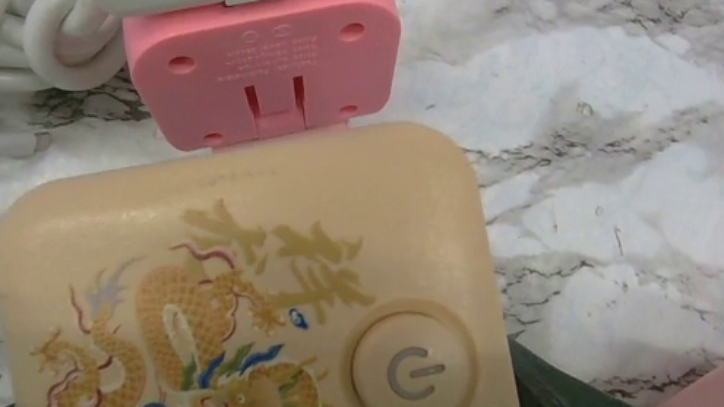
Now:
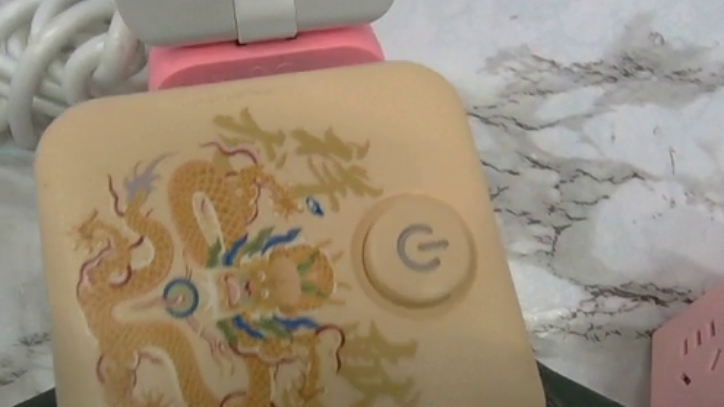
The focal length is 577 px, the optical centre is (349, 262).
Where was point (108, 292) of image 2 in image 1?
moved
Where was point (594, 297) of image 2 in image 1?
hidden
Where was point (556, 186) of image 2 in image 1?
[504, 291]
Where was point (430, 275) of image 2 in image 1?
moved
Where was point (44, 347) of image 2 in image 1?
out of view
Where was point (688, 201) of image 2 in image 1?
[640, 282]
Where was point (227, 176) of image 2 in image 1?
moved
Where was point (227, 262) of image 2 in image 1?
moved
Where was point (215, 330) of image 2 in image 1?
moved
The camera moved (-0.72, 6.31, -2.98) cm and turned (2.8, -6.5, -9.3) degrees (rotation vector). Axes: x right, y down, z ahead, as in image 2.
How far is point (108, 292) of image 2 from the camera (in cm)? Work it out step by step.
Match in image 1: it moved, so can't triangulate
Depth ≈ 6.9 cm
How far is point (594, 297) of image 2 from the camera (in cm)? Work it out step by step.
Match in image 1: hidden, so can't triangulate
Depth ≈ 23.4 cm
